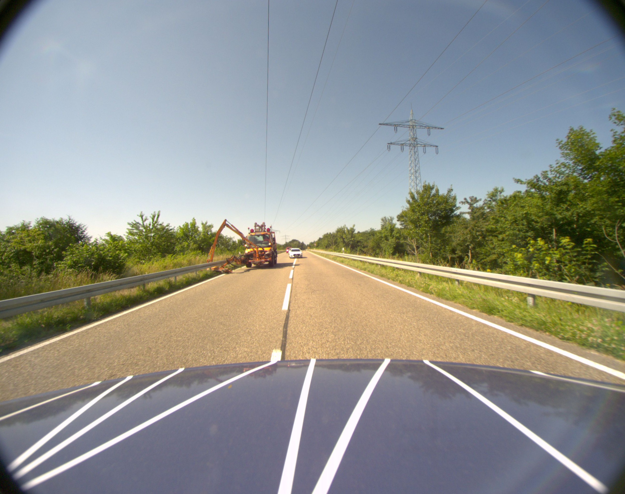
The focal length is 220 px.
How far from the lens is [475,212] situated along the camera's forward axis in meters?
15.0

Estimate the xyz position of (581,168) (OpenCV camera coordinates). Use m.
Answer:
(10.87, -3.27, 8.90)

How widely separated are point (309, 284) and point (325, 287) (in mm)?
1041

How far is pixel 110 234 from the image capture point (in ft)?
57.6

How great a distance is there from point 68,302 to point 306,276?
9.07 m

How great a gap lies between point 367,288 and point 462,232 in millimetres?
9361

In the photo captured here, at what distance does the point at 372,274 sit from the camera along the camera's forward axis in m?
11.5

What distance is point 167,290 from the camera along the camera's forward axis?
27.3 feet

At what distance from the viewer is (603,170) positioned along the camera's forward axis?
7.28 meters

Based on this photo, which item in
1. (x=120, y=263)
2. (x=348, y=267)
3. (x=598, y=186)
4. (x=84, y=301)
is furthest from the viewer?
(x=348, y=267)

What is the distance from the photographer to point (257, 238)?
17834 mm

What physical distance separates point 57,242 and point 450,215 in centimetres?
3181

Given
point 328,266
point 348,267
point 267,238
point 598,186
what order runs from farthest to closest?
point 267,238
point 328,266
point 348,267
point 598,186

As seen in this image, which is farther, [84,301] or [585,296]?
[585,296]

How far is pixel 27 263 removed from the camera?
47.7ft

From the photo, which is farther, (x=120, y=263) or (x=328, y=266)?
(x=328, y=266)

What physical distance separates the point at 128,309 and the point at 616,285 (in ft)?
59.3

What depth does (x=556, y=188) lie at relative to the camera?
839 cm

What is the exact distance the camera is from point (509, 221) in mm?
9547

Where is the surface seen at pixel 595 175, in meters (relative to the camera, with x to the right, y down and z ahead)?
(10.53, -2.74, 8.19)

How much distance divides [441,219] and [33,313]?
25.5 metres

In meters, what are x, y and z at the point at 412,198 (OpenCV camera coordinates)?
(9.45, -4.90, 21.08)

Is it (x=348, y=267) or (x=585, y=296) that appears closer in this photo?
(x=585, y=296)
